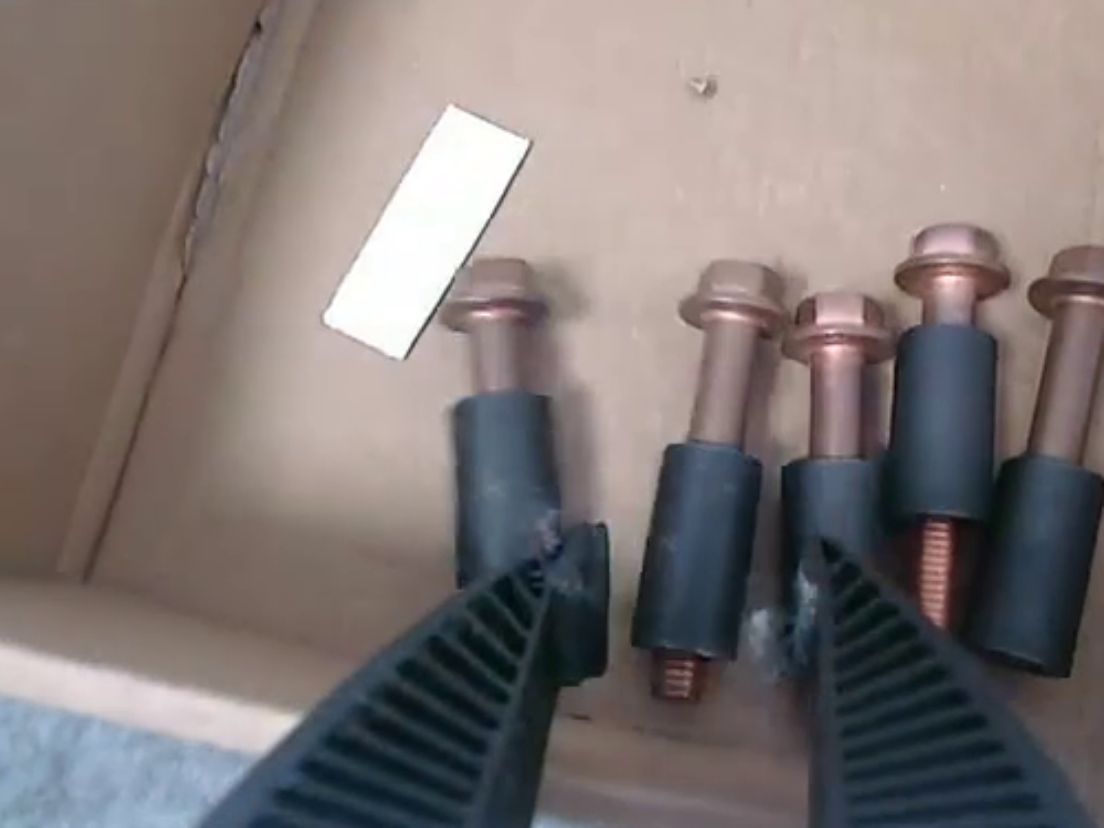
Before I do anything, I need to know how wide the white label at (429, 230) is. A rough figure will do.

19 mm

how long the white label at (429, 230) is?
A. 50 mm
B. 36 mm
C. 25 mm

A. 50 mm

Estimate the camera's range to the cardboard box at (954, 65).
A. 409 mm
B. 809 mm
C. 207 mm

C. 207 mm

